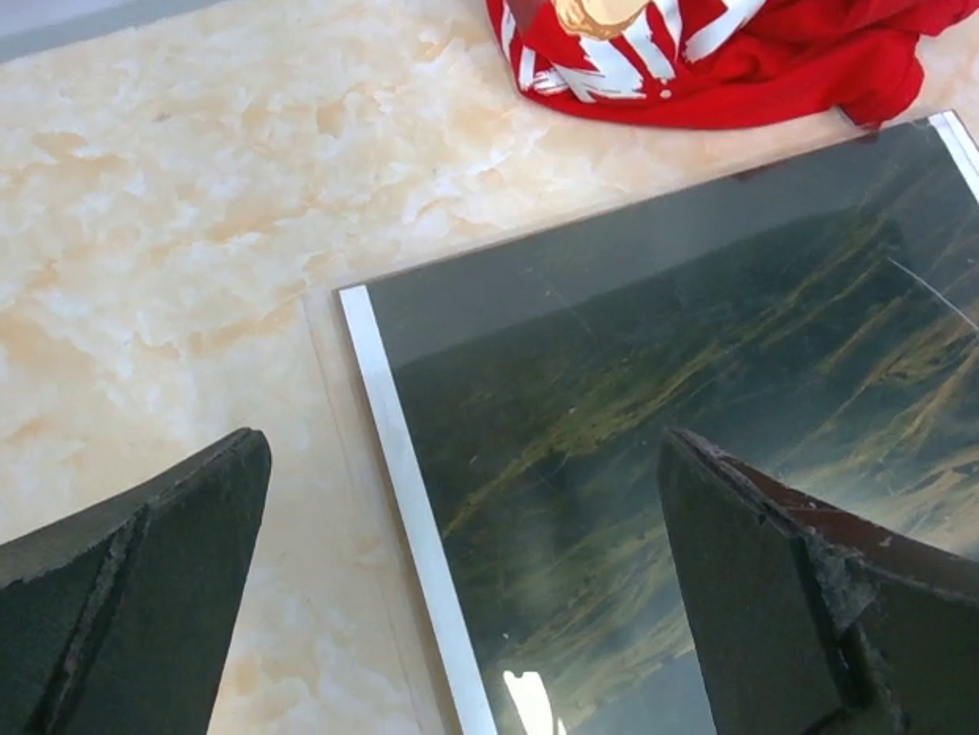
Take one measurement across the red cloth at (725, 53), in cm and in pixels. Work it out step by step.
Actual size ~ 18.0 cm
Edges: (506, 53), (915, 53)
Size in the image = 915 - 506 = 409 px
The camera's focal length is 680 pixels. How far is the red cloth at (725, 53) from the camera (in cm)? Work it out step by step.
Depth = focal length * actual size / size in the image = 680 * 18.0 / 409 = 29.9 cm
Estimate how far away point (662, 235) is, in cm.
30.6
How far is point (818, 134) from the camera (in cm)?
32.2
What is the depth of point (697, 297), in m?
0.297
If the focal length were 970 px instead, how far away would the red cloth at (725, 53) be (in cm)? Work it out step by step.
Depth = focal length * actual size / size in the image = 970 * 18.0 / 409 = 42.7 cm
